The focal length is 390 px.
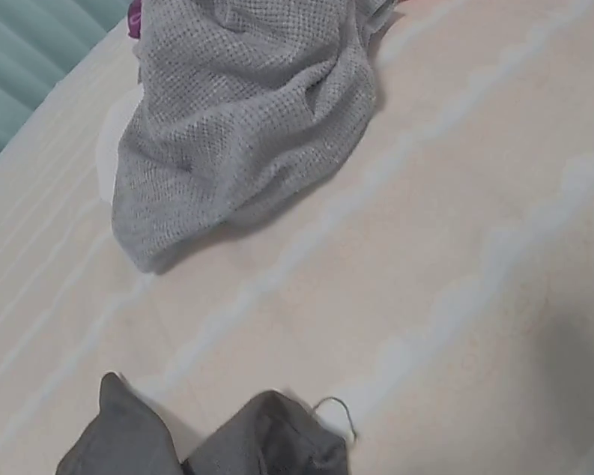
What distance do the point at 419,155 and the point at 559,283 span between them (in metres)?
0.092

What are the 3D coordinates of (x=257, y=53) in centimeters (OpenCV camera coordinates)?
(-1.7, -9.4, 19.9)

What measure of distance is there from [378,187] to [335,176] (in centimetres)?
2.8

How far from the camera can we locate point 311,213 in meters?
0.209

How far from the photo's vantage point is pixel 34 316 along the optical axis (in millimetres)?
291

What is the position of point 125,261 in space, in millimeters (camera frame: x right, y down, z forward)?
(-121, 13, 263)

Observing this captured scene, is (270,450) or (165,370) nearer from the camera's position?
(270,450)

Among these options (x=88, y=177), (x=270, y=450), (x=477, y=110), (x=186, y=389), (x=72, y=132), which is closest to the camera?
(x=270, y=450)

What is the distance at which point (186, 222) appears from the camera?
203 mm

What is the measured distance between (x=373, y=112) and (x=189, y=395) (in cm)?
18.9

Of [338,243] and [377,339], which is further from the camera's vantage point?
[338,243]

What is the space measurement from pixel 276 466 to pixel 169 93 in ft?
0.637

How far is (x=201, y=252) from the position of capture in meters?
0.230

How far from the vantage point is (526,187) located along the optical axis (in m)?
0.166

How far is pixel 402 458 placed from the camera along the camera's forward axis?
122 millimetres

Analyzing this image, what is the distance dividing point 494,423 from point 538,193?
99 mm

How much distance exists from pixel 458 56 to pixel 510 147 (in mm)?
86

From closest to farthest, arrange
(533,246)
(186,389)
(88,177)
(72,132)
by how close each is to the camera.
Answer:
(533,246) < (186,389) < (88,177) < (72,132)

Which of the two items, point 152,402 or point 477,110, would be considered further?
point 477,110

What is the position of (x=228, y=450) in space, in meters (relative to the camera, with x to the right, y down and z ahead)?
(-0.023, 0.076, 0.125)

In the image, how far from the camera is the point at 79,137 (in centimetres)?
48.4

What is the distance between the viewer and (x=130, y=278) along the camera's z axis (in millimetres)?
249

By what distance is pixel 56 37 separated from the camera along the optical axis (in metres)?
1.074
